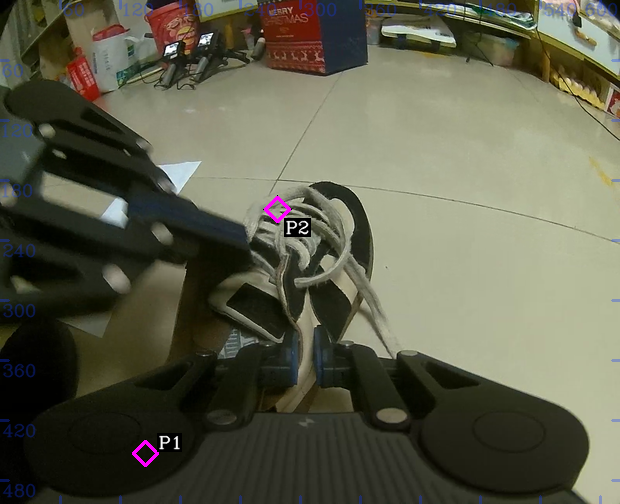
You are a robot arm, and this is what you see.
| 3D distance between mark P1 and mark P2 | 15.9 centimetres. |
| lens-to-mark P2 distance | 18.2 centimetres. |
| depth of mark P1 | 3.9 centimetres. |
